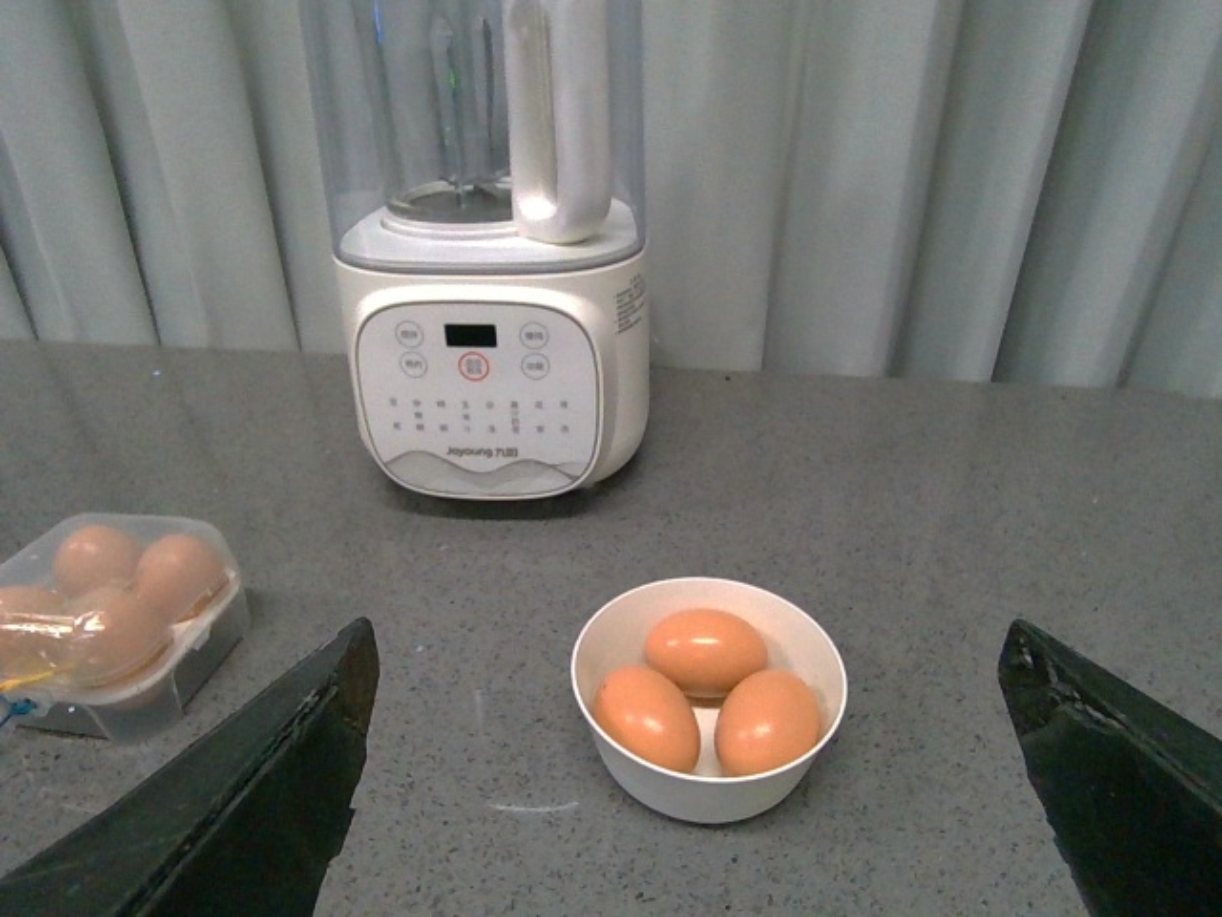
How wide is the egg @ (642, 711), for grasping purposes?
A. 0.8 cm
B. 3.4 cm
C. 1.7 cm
B.
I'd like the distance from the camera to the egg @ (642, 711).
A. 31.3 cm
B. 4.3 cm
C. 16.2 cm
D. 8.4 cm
A.
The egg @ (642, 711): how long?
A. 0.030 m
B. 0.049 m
B.
